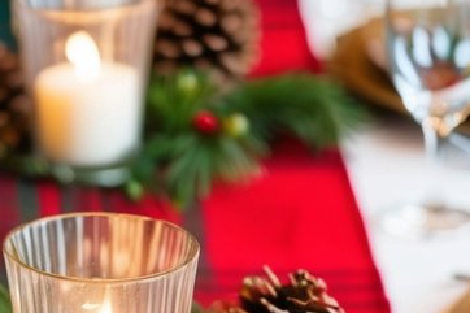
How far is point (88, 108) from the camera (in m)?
1.221
